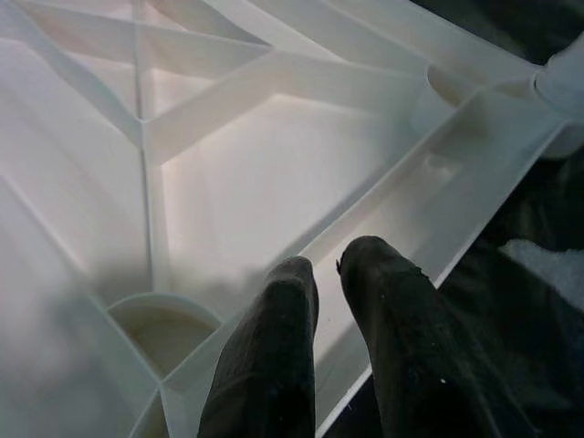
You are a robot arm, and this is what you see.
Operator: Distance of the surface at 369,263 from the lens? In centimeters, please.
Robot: 8.5 centimeters
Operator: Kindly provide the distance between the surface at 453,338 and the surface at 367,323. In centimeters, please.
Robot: 2.1 centimeters
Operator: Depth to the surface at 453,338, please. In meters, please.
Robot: 0.060 meters
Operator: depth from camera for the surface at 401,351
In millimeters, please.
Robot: 62 millimeters
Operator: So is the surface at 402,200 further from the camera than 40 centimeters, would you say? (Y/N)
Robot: N
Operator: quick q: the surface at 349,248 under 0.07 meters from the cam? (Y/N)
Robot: N
